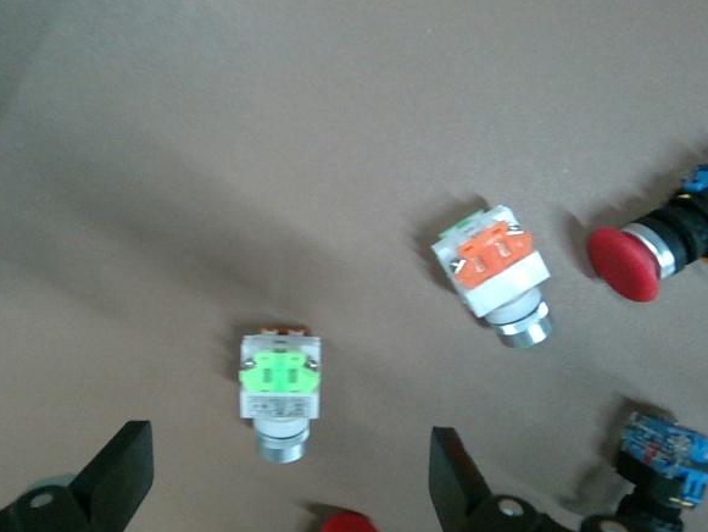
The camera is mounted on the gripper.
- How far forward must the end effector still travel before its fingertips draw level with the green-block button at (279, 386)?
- 5.2 cm
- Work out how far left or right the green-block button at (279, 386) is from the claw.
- left by 0.9 cm
